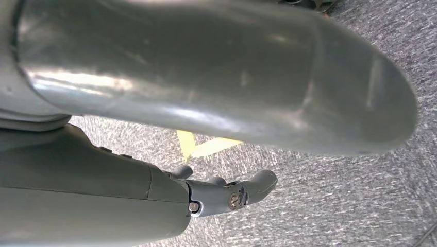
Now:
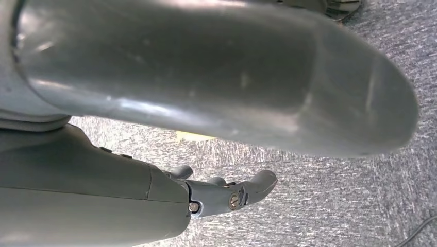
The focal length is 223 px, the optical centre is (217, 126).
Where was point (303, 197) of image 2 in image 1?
[325, 193]
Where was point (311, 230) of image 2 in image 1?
[339, 226]
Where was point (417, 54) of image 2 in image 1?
[408, 30]
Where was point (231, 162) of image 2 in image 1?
[243, 171]
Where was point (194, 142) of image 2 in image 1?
[201, 158]
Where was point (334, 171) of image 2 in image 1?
[350, 160]
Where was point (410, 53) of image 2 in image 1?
[401, 31]
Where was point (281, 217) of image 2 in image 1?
[306, 218]
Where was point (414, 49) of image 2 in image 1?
[403, 26]
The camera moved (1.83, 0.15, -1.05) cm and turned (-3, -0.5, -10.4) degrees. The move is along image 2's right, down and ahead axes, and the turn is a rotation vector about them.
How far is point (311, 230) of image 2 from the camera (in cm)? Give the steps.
Match in image 1: (339, 226)
Lens distortion: small
Without the rotation = (339, 226) rotated by (3, 0.5, 10.4) degrees = (320, 233)
Shift in x = 320 - 311 = 9 px, too small to triangulate
Depth by eye ≈ 51.3 cm
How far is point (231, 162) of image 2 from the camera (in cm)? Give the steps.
Match in image 1: (243, 171)
Lens distortion: small
Without the rotation = (243, 171) rotated by (3, 0.5, 10.4) degrees = (237, 163)
Shift in x = 237 - 231 = 6 px, too small to triangulate
Depth by eye ≈ 62.7 cm
